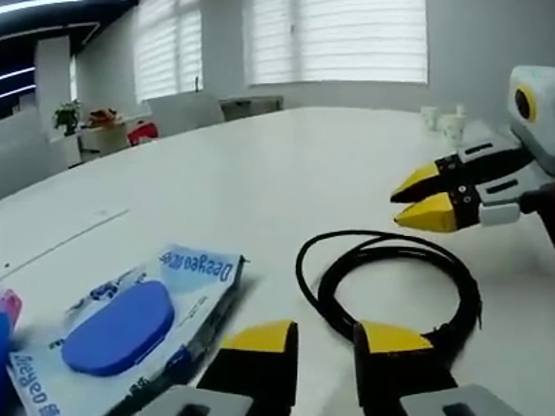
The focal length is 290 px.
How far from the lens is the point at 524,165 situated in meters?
0.164

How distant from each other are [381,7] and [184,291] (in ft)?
7.382

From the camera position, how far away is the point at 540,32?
40.56 inches

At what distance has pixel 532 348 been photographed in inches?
4.70

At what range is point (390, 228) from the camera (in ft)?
0.982

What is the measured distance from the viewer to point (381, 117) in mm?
1159

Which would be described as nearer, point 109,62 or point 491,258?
point 491,258

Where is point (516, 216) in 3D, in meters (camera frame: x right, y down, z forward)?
(0.161, 0.008, 0.149)

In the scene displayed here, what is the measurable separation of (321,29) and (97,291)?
2.363 m

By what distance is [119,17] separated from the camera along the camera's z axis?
140.61 inches

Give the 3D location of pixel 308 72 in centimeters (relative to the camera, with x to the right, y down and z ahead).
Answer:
(22.5, -110.9, 220.0)

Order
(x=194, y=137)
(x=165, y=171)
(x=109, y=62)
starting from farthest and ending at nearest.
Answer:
1. (x=109, y=62)
2. (x=194, y=137)
3. (x=165, y=171)

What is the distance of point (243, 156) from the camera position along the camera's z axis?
656mm

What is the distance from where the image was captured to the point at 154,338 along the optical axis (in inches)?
6.61

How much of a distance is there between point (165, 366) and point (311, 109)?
1582mm

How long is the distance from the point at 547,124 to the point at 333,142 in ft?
2.020

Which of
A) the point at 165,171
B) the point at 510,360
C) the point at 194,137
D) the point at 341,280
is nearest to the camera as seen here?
the point at 510,360

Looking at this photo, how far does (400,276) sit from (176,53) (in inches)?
143.81

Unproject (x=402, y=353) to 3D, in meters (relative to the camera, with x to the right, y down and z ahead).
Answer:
(0.038, 0.049, 0.079)

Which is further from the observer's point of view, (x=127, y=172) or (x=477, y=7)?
(x=477, y=7)

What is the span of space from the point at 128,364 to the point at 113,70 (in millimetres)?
5383

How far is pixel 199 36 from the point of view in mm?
2729

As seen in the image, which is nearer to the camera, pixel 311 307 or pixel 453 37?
pixel 311 307
